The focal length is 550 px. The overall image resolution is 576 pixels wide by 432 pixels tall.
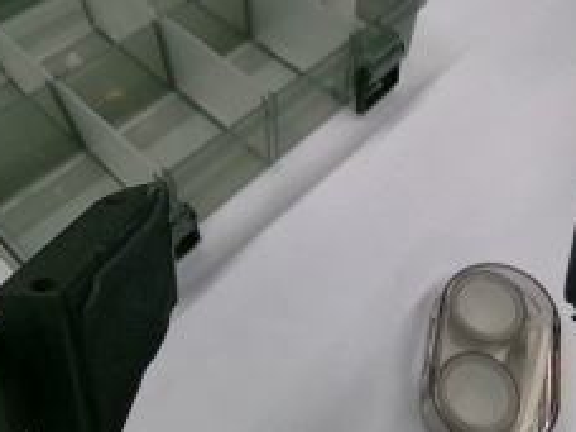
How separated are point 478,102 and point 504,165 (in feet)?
0.125

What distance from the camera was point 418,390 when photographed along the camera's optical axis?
0.600 ft

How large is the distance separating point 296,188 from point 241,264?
0.135ft

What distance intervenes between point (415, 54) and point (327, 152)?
0.079 metres

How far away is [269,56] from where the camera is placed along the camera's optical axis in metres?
0.269

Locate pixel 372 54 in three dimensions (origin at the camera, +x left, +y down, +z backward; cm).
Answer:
(-3.6, -6.7, -22.7)

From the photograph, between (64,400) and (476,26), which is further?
(476,26)

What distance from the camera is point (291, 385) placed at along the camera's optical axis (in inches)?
7.30

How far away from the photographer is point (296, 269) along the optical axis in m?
0.209

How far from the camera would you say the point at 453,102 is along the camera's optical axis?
0.253 m

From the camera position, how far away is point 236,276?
0.684 feet

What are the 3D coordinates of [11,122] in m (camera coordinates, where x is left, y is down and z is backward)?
(0.099, -0.034, -0.207)

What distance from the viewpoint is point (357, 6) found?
0.898ft

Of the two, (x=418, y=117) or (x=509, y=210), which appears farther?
(x=418, y=117)

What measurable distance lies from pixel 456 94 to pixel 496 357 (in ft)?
0.439

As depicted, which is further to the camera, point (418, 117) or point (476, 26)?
point (476, 26)

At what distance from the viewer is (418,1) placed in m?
0.238

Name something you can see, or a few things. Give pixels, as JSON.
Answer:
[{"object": "clear oval case", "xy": [491, 360]}]
